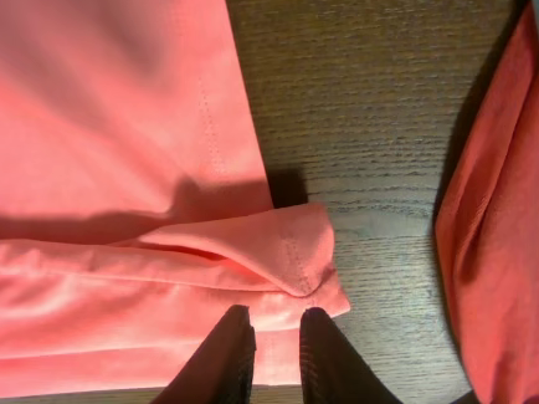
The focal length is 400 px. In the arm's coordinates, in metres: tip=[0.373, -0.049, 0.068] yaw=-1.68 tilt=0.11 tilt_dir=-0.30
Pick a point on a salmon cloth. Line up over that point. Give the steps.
Salmon cloth: pixel (503, 223)
Spot straight below the gripper: (272, 228)
Offset right in the picture ~ 0.089 m
Offset up in the picture ~ -0.001 m
Picture right, in the arm's axes = (cos(yaw), sin(yaw)) = (cos(-1.68), sin(-1.68)) = (-0.109, -0.994)
Picture up, in the arm's axes = (-sin(yaw), cos(yaw)) = (0.994, -0.109)
Move = offset right * picture right + offset up * picture up = 0.089 * (-0.109, -0.994) + (-0.001) * (0.994, -0.109) = (-0.011, -0.088) m
Goal = tip + move = (0.373, -0.049) + (-0.011, -0.088) = (0.362, -0.137) m
Distance to move = sqrt((-0.011)**2 + (-0.088)**2) = 0.089 m
Lined up before the move (within 0.02 m)? 0.089 >= 0.02, so no
